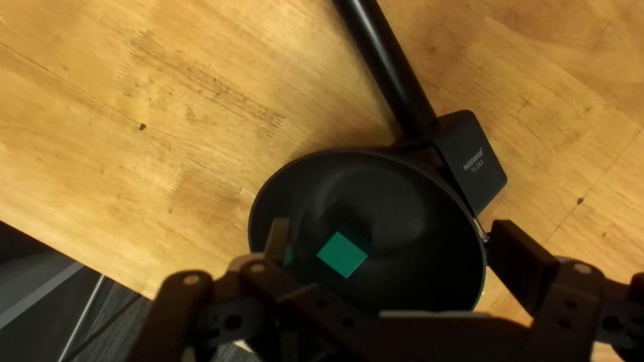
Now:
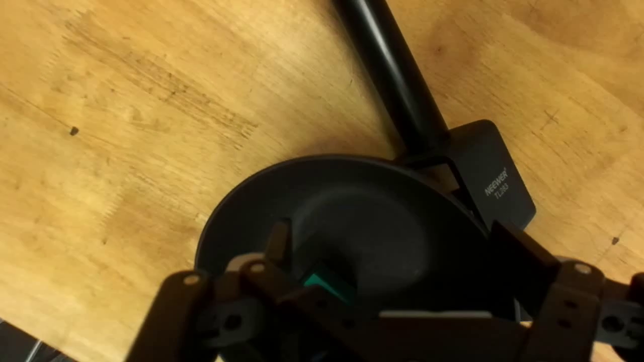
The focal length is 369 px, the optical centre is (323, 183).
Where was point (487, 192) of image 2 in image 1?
[465, 167]
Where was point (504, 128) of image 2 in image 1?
[486, 112]
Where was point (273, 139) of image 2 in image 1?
[298, 128]
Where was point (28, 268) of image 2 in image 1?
[114, 233]
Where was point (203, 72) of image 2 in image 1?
[240, 76]
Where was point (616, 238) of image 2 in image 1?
[581, 199]
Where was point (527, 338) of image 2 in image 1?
on the gripper
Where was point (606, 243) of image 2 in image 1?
[573, 203]
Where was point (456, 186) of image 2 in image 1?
[440, 164]
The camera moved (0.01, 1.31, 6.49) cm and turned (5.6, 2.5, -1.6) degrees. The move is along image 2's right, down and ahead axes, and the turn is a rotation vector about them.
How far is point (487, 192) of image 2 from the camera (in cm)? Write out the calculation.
Same point in image 1: (465, 167)
Lens distortion: small
Corrected for the turn = (465, 167) rotated by (-5.6, -2.5, 1.6) degrees = (447, 207)
Parallax in x = 447 - 487 = -40 px
Pixels from centre = 447 - 323 = 124 px
Depth = (focal length * move right - pixels from centre * move ahead) / parallax = (369 * 0.01 - 124 * 6.49) / (-40) = (3.69 - 804.76) / (-40) = -801.07 / (-40) = 20.0 cm
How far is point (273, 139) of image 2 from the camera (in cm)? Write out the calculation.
Same point in image 1: (298, 128)
Lens distortion: small
Corrected for the turn = (298, 128) rotated by (-5.6, -2.5, 1.6) degrees = (283, 163)
Parallax in y = 163 - 139 = 24 px
Pixels from centre = 163 - 183 = -20 px
Depth = (focal length * move down - pixels from centre * move ahead) / parallax = (369 * 1.31 - (-20) * 6.49) / 24 = (483.39 - (-129.8)) / 24 = 613.19 / 24 = 25.5 cm
